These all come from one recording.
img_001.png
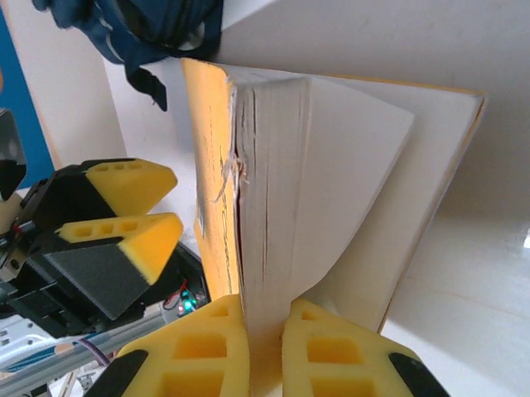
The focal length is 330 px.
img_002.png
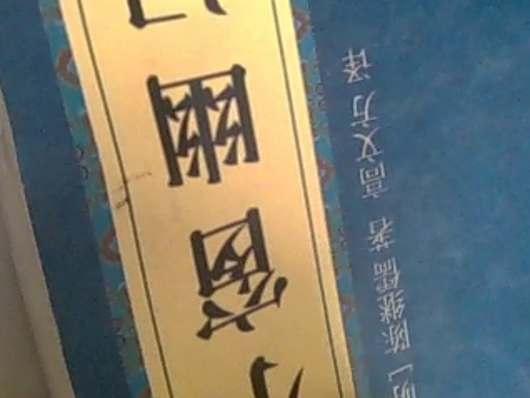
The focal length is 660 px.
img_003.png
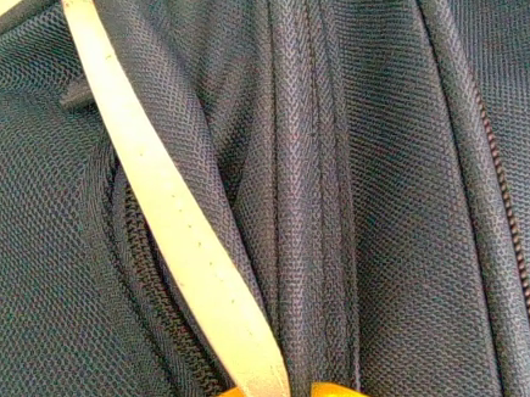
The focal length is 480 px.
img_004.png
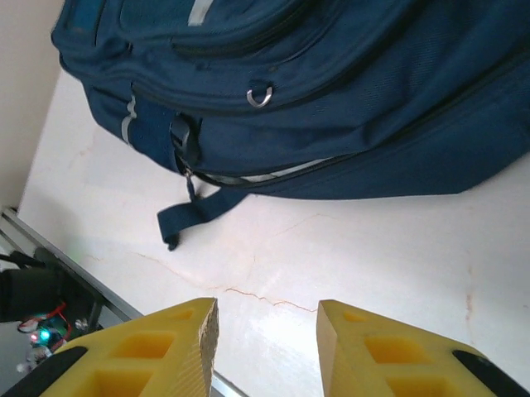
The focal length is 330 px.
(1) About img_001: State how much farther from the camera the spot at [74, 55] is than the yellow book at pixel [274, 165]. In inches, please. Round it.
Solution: 21 in
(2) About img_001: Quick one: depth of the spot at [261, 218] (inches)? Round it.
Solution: 3 in
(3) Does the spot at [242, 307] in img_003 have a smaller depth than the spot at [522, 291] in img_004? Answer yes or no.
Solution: Yes
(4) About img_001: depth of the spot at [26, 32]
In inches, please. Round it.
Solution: 22 in
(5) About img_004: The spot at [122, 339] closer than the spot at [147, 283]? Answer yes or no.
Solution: Yes
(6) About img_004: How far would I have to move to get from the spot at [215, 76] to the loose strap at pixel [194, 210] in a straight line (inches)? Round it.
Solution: 6 in
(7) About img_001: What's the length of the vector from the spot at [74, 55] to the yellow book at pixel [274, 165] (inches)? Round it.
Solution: 27 in
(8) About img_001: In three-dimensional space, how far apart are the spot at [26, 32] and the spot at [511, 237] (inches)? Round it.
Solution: 29 in
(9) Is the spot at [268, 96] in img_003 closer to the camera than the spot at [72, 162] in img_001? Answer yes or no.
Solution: Yes
